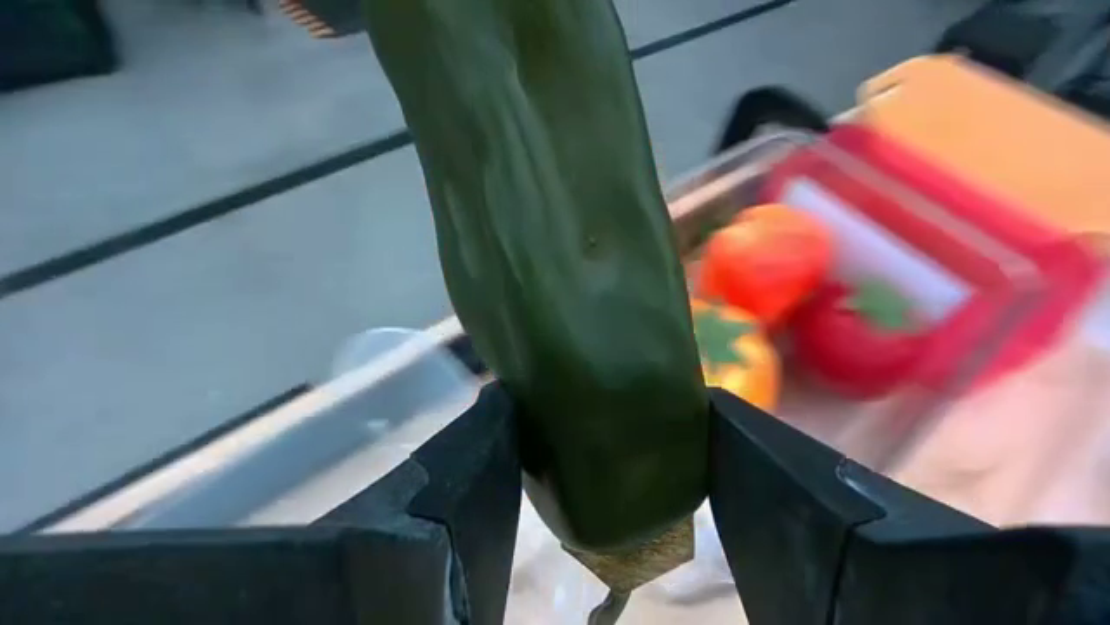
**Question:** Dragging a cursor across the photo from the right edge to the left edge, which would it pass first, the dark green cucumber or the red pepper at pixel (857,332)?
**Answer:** the red pepper

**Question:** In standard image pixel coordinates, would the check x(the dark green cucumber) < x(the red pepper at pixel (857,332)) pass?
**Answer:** yes

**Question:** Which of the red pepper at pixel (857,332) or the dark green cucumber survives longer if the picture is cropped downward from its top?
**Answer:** the red pepper

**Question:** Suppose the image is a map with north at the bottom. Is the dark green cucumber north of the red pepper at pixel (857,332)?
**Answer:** no

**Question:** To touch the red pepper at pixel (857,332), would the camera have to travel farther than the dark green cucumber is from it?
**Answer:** yes

